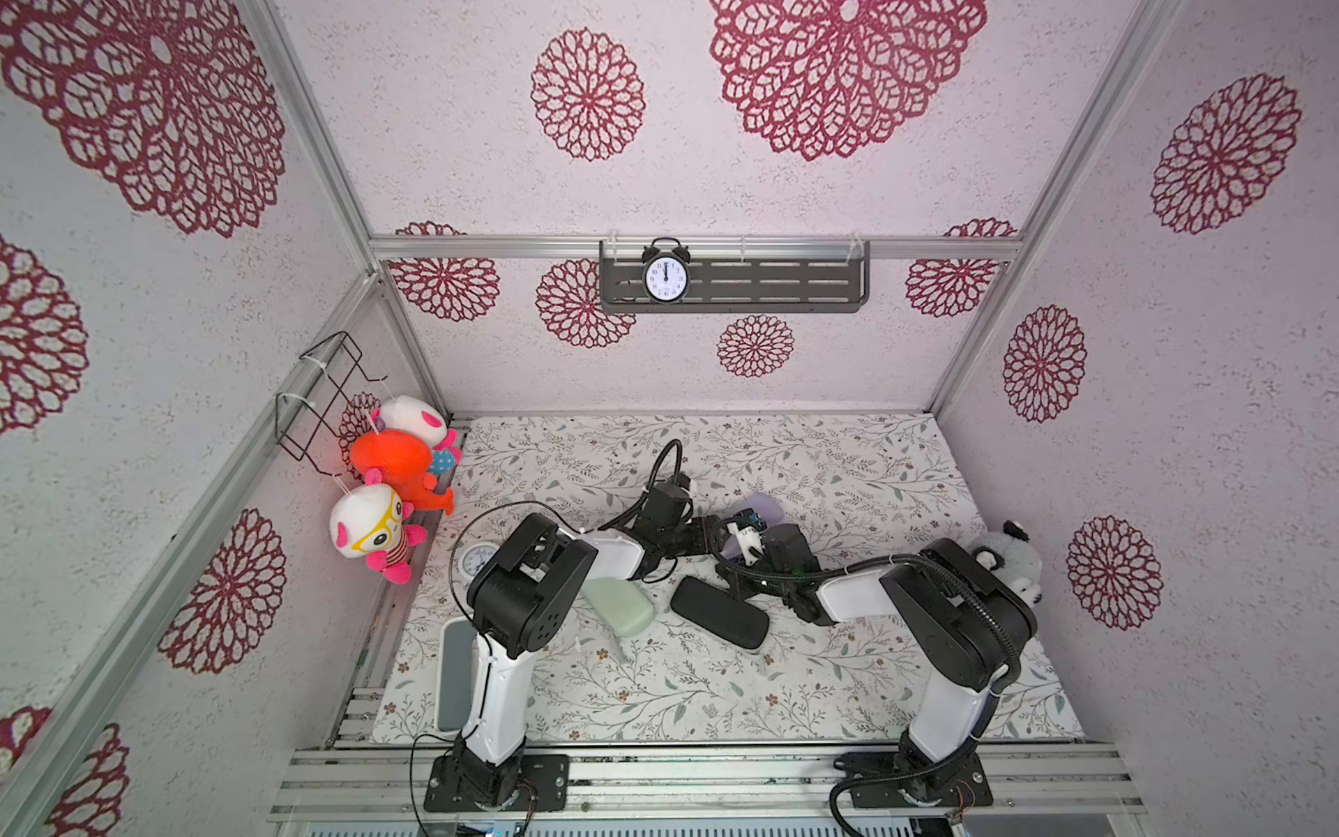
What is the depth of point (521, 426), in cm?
121.8
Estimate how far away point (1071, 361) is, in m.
0.873
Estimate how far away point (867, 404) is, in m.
1.281
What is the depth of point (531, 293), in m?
1.038
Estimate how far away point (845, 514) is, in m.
1.067
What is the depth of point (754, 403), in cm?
127.9
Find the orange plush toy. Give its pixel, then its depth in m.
(388, 456), 0.916 m
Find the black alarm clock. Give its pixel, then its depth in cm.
(667, 279), 92.0 cm
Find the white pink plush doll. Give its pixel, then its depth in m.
(404, 413), 0.961 m
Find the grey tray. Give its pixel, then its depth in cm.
(456, 643), 84.2 cm
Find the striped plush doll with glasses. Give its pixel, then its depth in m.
(367, 520), 0.813 m
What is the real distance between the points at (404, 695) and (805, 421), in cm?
97.7
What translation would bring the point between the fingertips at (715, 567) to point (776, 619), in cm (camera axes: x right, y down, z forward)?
10.3, 8.2, -5.4
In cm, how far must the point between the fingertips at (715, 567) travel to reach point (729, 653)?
16.0
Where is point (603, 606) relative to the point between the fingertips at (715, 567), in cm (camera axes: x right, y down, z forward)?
-20.3, 5.6, -6.5
